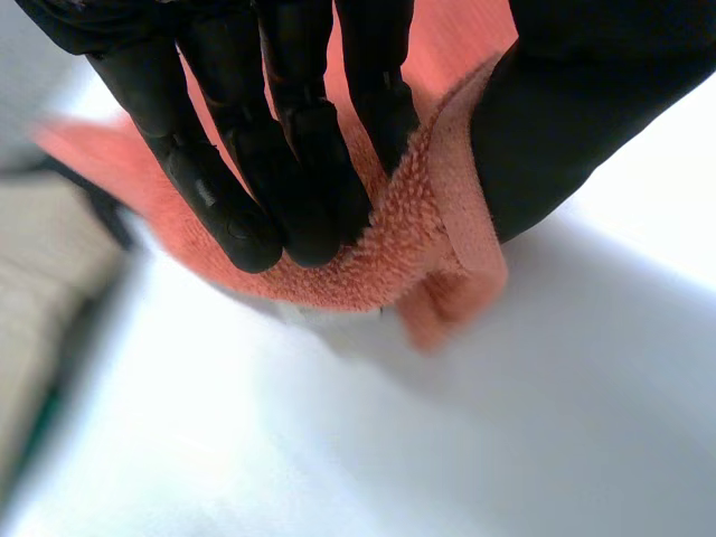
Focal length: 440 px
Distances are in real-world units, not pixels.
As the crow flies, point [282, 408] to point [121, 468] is 8.8 cm.
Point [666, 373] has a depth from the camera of 18.1 cm.
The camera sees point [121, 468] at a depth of 21.5 cm.
